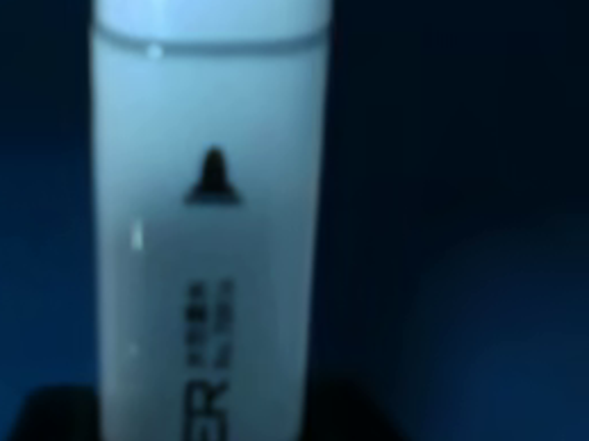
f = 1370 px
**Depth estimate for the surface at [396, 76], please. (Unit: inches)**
6.2 in

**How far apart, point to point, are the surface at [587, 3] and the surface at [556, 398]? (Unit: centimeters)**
5.6 cm

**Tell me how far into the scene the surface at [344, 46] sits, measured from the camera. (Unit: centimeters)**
15.4 cm

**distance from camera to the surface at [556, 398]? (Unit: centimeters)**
18.5 cm

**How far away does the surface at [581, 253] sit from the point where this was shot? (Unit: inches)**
6.8 in

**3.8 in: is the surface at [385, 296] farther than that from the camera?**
yes

